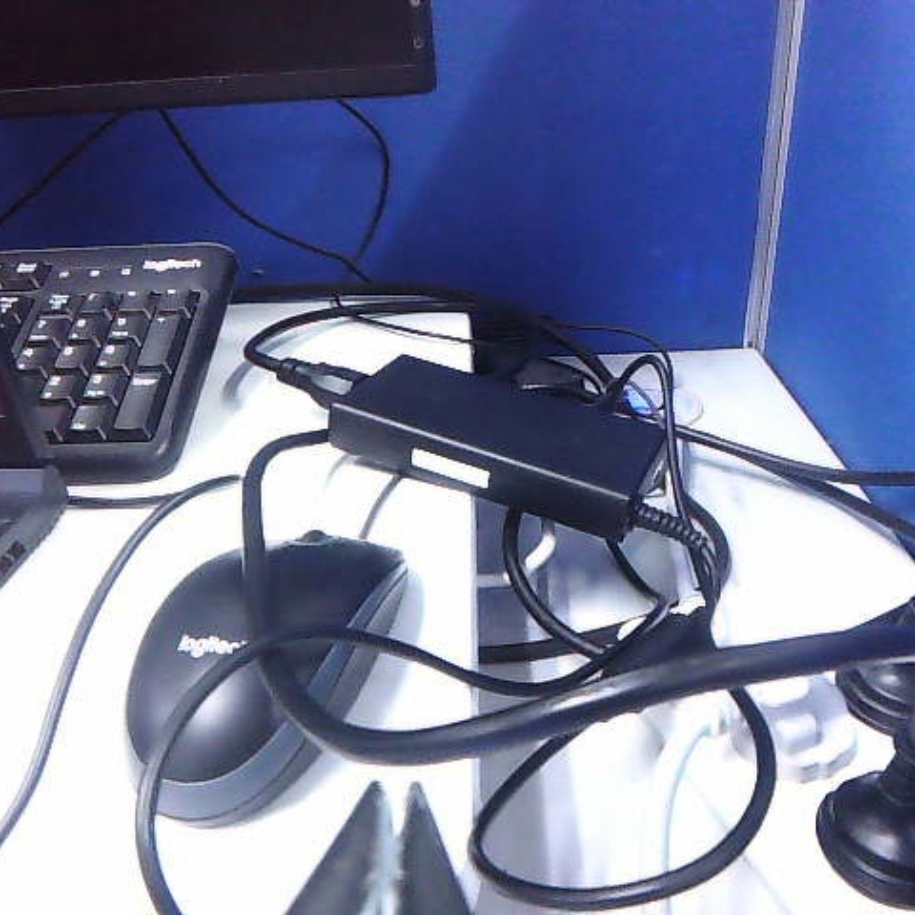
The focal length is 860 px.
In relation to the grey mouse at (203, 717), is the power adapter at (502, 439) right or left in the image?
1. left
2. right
2. right
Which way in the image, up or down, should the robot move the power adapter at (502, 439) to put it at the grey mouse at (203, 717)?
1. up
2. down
2. down
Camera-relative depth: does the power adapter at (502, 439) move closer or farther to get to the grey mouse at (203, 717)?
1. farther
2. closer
2. closer
